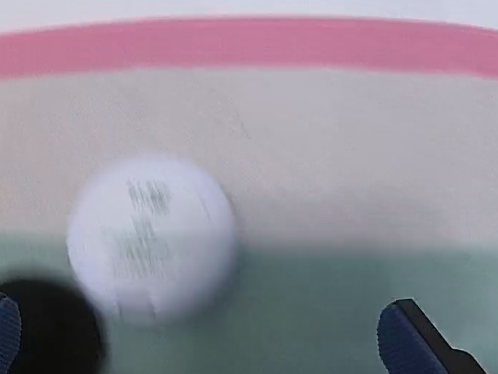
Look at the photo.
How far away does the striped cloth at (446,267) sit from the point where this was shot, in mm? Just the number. 146
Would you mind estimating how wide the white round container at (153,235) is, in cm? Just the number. 6.2
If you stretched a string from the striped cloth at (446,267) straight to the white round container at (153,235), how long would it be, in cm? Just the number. 10.9
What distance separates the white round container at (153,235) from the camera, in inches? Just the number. 6.0
